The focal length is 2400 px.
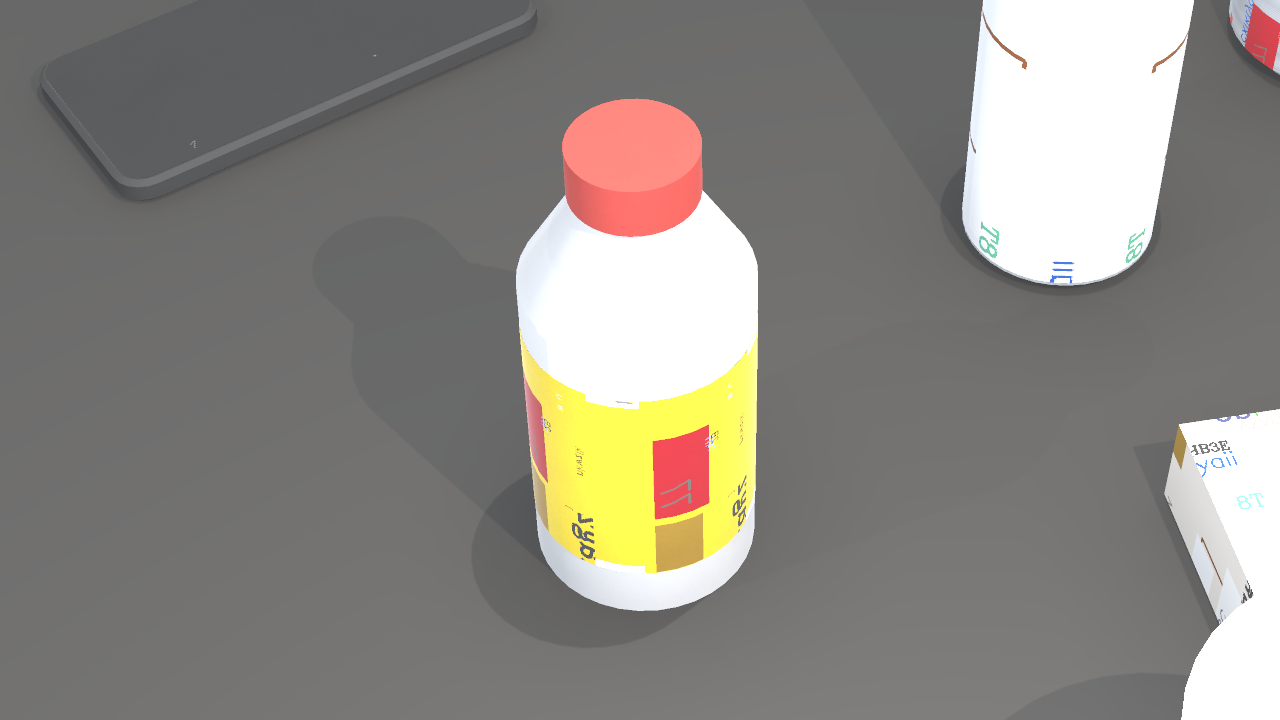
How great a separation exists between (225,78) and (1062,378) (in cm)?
26.5

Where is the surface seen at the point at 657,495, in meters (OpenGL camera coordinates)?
(0.004, -0.031, -0.556)

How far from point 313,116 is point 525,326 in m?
0.195

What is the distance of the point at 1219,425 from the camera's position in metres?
0.587

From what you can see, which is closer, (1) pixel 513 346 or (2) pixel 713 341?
(2) pixel 713 341

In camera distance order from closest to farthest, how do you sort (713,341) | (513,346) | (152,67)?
(713,341) → (513,346) → (152,67)

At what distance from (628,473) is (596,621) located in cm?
5.3

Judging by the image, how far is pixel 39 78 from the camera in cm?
72.3

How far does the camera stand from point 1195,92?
0.715 m

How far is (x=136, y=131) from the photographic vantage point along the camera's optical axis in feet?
2.305

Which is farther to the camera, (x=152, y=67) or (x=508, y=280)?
(x=152, y=67)

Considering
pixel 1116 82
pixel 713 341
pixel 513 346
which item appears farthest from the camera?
pixel 513 346

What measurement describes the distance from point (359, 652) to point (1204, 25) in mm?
336

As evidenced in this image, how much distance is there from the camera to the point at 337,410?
2.087 ft

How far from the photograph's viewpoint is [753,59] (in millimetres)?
731

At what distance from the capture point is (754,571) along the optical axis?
1.954 feet

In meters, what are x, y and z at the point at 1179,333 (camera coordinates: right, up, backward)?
(0.146, 0.007, -0.648)

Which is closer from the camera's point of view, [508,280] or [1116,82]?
[1116,82]

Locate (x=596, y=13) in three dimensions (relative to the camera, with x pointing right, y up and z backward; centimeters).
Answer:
(-1.4, 10.8, -74.8)

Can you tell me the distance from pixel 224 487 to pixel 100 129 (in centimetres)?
14.1

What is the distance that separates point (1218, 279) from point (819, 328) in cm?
11.2

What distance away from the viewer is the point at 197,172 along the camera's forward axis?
69.6 centimetres

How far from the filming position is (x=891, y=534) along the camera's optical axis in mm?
603
